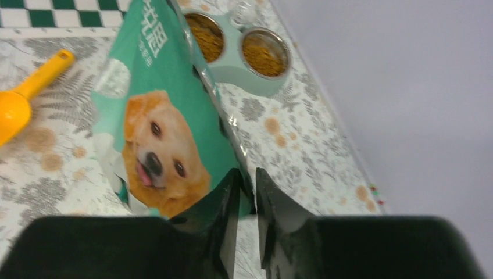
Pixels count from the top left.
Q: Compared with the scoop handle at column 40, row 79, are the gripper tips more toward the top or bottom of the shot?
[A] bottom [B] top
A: A
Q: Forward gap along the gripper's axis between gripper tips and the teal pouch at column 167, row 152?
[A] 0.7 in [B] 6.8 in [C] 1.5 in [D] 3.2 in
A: C
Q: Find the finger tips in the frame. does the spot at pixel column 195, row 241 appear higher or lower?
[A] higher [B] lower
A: B
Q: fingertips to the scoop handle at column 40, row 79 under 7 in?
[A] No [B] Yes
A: A
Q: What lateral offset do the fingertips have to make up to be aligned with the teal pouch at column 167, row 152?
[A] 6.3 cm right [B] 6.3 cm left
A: B
